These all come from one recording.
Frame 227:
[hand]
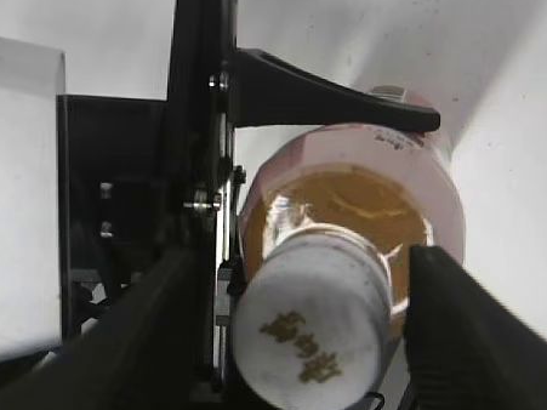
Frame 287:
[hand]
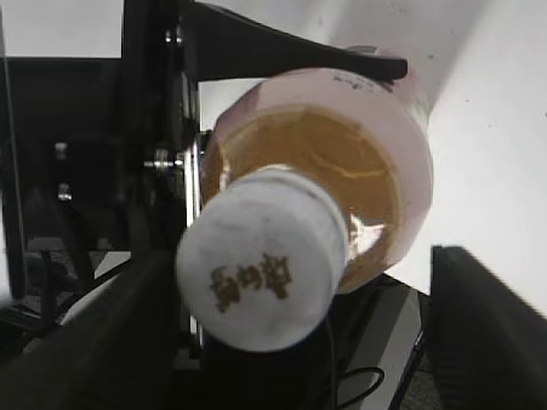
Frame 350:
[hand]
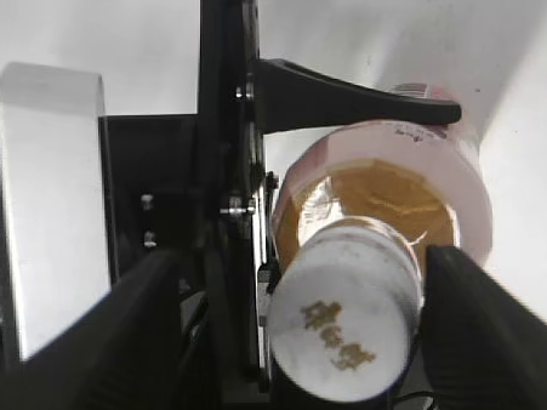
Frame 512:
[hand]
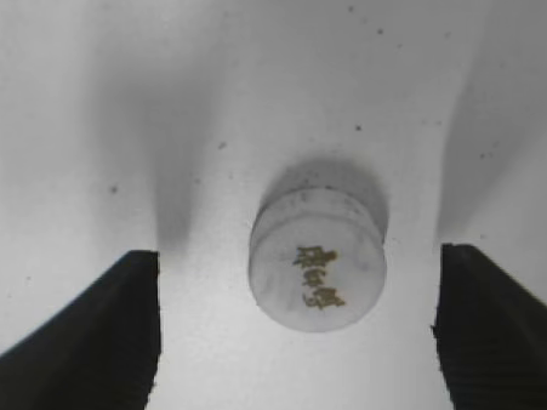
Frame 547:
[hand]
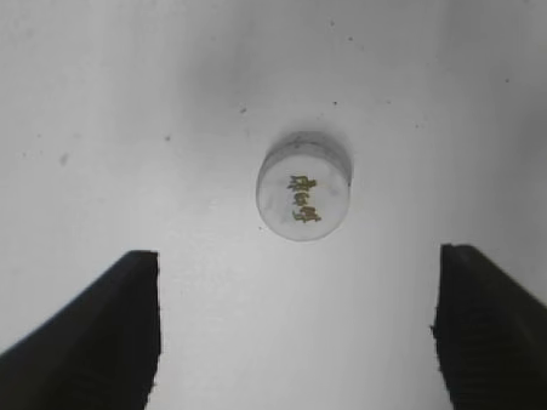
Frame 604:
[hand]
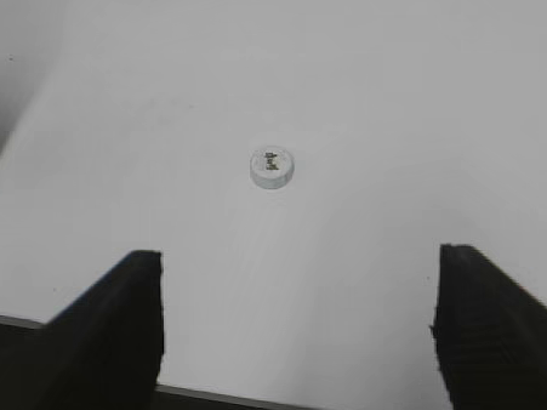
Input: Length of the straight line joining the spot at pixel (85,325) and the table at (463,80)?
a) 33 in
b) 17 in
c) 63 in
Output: b
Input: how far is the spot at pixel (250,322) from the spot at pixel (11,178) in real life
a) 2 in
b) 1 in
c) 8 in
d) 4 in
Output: c
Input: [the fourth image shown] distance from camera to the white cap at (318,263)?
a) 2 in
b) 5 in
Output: b
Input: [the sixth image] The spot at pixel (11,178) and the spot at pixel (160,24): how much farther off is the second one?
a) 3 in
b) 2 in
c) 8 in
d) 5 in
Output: a
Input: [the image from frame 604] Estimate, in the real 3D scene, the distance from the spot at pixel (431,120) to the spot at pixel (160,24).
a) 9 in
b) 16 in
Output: a
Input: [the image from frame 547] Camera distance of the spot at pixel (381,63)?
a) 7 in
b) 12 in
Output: a
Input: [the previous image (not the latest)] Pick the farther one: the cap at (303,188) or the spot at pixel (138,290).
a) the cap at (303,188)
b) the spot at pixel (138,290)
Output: a
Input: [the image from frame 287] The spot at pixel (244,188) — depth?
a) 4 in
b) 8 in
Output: a
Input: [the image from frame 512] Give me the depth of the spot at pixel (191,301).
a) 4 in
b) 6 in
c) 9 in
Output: b
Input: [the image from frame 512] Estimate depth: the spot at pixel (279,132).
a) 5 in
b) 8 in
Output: a
